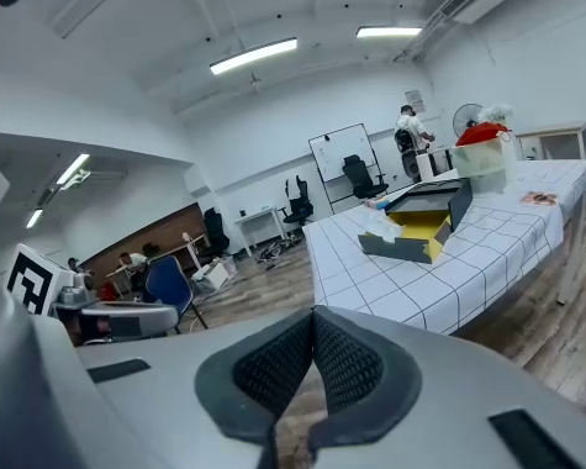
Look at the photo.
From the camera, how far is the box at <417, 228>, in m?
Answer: Somewhere near 0.45 m.
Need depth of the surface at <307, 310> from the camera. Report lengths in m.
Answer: Looks like 0.11 m.
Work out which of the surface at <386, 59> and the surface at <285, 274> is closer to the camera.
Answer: Should be the surface at <285, 274>.
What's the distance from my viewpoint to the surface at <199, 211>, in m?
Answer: Roughly 3.76 m from the viewpoint.
